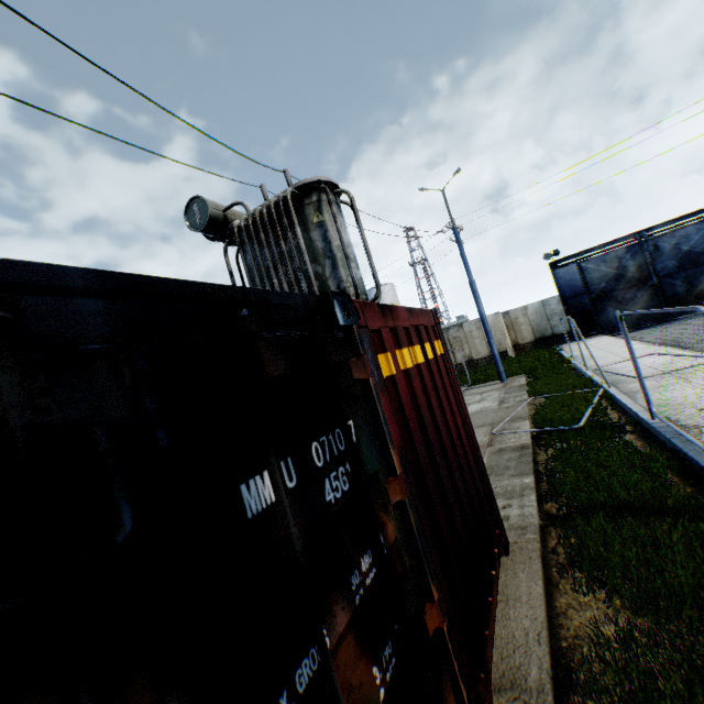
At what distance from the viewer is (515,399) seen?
12172 mm

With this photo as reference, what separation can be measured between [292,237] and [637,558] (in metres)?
6.69

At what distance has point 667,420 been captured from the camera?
236 inches

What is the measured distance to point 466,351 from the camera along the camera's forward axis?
26141 millimetres

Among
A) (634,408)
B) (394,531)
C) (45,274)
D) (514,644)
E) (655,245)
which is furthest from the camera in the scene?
(655,245)

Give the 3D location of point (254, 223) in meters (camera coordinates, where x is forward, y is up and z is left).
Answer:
(7.76, 2.83, 2.15)

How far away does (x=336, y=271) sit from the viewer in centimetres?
707

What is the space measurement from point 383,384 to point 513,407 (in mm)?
10272

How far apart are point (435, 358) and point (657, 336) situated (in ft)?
67.2

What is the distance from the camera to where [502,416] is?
413 inches

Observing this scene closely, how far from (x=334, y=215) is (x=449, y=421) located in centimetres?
488

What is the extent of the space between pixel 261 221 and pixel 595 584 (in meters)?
7.96

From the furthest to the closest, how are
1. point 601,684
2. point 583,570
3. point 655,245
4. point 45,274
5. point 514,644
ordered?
point 655,245 → point 583,570 → point 514,644 → point 601,684 → point 45,274

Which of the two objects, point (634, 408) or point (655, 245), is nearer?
point (634, 408)

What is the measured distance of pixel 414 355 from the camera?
3186 millimetres

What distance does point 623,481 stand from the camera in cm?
483

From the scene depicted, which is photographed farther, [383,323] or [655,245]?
[655,245]

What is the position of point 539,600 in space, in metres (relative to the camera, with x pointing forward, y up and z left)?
(3.32, -2.34, -1.77)

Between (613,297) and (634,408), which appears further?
(613,297)

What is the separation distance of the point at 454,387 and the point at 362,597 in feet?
9.89

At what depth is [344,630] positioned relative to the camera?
4.38ft

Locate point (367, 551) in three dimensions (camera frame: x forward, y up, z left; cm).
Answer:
(160, -91, -7)

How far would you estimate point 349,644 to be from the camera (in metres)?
1.36
